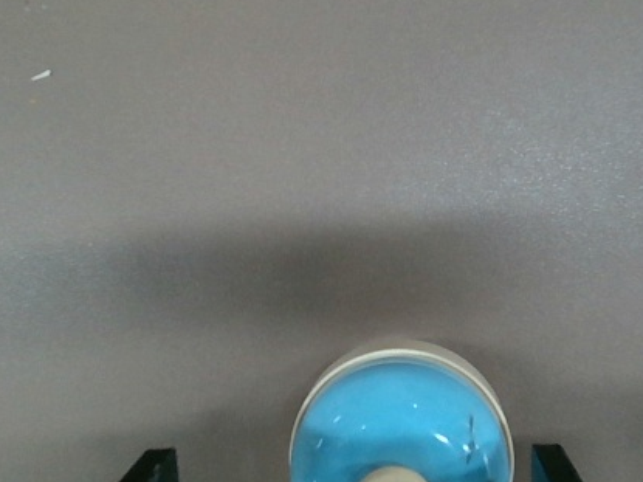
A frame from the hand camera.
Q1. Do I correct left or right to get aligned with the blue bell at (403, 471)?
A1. right

